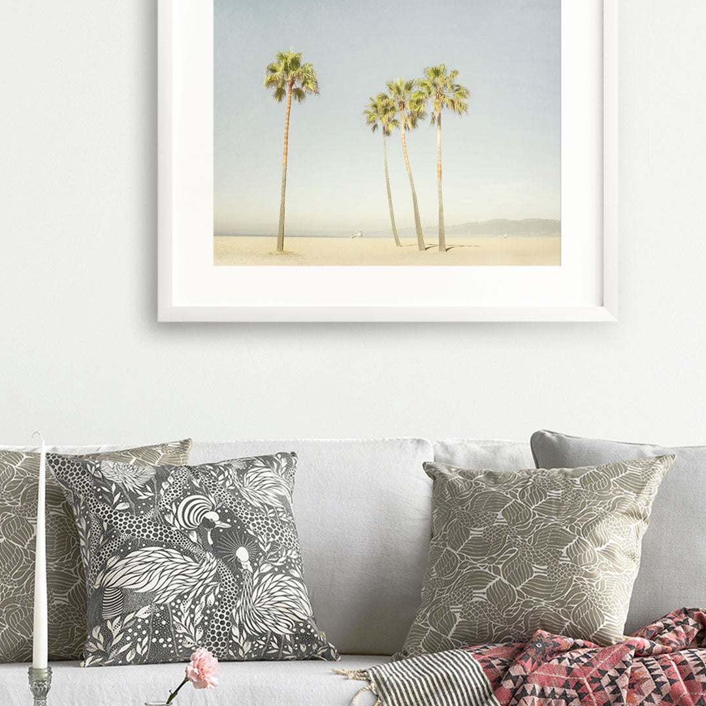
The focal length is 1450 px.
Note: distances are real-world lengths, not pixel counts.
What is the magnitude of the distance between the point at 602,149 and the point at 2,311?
1.54m

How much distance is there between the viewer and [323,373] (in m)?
3.63

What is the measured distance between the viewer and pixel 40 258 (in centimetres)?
364

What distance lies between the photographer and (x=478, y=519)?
2917 mm

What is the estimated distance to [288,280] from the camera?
3633 mm

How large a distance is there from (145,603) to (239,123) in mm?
1386

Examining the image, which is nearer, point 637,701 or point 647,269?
point 637,701

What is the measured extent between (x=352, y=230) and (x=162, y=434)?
0.69m

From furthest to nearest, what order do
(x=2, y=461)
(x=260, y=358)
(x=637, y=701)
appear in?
(x=260, y=358), (x=2, y=461), (x=637, y=701)

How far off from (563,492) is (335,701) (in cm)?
65

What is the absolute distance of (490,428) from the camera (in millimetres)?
3604

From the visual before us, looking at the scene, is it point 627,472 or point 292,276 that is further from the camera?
point 292,276

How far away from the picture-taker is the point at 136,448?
314 centimetres

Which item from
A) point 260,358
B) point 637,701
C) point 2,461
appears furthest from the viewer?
point 260,358

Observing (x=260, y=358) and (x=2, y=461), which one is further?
(x=260, y=358)

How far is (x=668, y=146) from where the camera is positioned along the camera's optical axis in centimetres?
363

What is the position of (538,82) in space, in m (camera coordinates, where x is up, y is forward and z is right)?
(0.67, 3.65, 0.46)

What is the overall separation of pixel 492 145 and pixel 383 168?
28cm

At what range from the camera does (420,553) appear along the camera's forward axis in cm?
312

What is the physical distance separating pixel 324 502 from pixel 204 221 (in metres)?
0.87

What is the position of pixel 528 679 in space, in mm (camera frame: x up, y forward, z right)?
(-579, 2543, 312)

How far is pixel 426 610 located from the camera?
113 inches

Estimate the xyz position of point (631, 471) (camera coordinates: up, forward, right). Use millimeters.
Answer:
(-239, 2921, 565)
